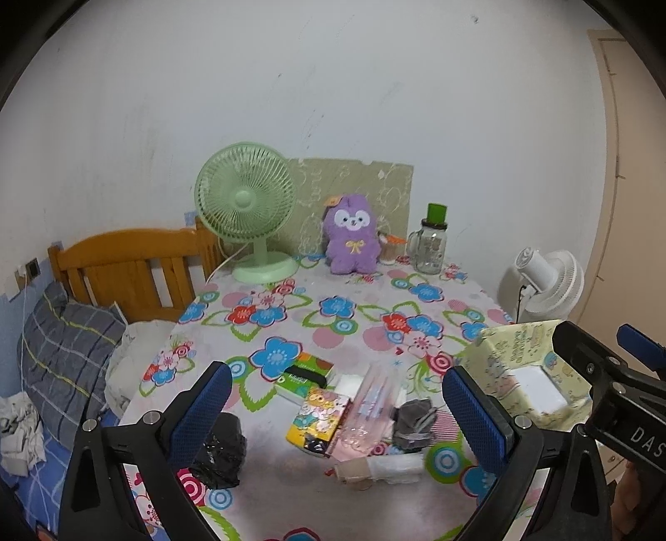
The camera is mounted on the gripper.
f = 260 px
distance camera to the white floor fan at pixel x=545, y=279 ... 26in
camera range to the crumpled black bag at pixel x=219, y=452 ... 8in
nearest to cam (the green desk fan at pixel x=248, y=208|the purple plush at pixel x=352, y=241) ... the green desk fan
